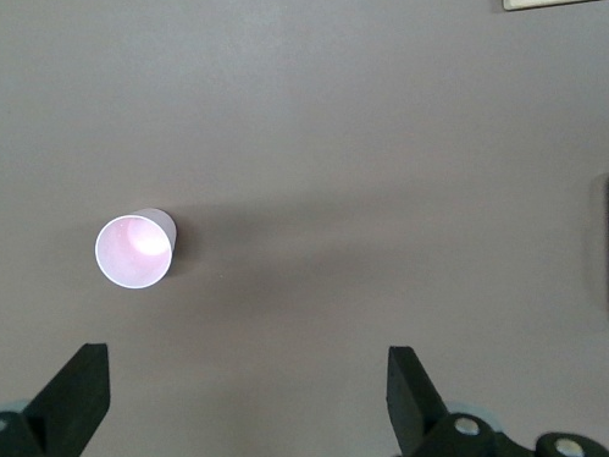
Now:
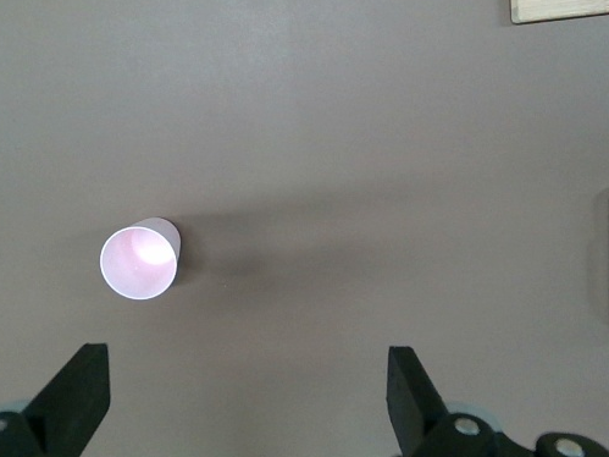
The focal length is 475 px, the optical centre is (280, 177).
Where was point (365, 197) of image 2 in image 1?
[360, 185]
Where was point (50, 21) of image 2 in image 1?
[44, 13]
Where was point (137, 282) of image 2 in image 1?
[132, 272]
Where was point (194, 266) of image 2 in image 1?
[190, 258]
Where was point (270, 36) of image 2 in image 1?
[262, 25]
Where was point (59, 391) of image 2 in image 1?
on the gripper
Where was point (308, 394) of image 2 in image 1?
[305, 384]
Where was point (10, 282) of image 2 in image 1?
[6, 275]
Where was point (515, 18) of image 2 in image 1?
[507, 5]
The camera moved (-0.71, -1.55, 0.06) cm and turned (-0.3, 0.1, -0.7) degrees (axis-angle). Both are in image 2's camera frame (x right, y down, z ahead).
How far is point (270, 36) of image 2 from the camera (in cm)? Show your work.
In image 1: (262, 25)
Lens distortion: small
Corrected for the turn = (262, 25) rotated by (0.3, -0.1, 0.7) degrees = (263, 22)
Shift in y = 22 - 36 = -14 px
Pixels from centre = 22 - 177 = -155 px
Depth = (focal length * move down - pixels from centre * move ahead) / shift = (475 * (-1.55) - (-155) * 0.06) / (-14) = (-736.25 - (-9.3)) / (-14) = -726.95 / (-14) = 51.9 cm
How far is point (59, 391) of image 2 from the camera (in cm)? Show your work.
In image 1: it moves with the camera, so can't triangulate
Depth by eye: about 12.0 cm
